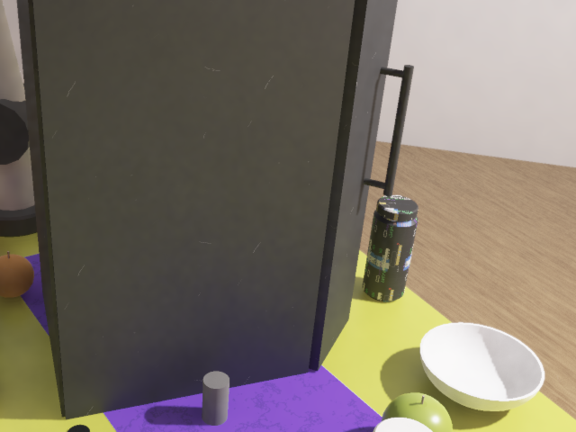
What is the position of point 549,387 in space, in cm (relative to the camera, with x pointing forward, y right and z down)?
(209.2, 77.9, 51.1)

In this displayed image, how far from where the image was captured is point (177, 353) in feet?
2.502

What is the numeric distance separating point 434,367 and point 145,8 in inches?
21.62

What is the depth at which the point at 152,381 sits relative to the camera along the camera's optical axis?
2.516 feet

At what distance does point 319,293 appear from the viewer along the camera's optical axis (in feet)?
2.643

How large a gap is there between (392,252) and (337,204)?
0.241 m

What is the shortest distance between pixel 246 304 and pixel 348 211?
157mm

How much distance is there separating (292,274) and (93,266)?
0.716 ft

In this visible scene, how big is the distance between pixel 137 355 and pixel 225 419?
4.78 inches

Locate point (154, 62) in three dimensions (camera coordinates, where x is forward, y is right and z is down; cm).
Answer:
(60.7, -11.7, -13.4)

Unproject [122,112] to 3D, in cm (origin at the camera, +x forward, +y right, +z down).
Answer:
(61.6, -14.7, -9.2)

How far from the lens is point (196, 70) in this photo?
0.624m

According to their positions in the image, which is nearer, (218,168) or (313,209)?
(218,168)

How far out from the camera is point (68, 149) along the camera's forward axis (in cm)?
61.3

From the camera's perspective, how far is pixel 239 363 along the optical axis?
0.803m

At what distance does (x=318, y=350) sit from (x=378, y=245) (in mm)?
199

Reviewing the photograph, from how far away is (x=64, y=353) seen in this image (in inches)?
27.84

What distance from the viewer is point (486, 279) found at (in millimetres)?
2622

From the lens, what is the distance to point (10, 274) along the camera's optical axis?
0.905 meters
